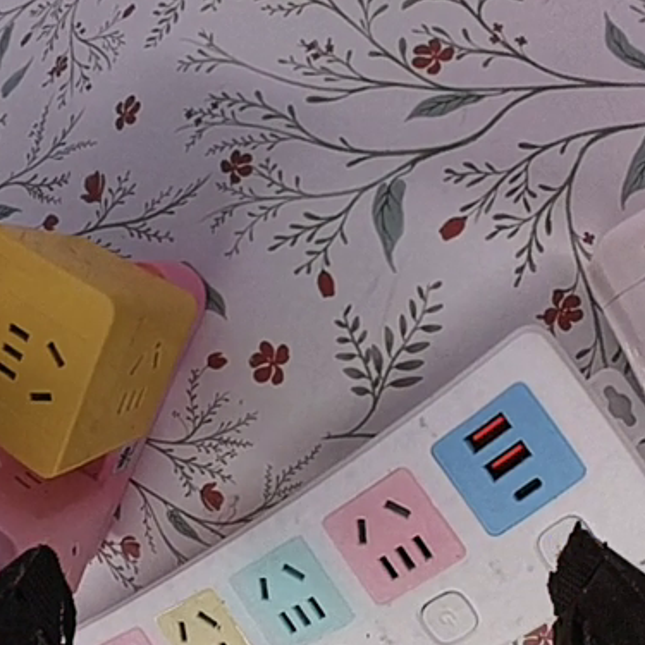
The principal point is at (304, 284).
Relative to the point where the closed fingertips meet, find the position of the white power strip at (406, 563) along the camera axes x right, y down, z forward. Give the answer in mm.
[29, 31, 67]

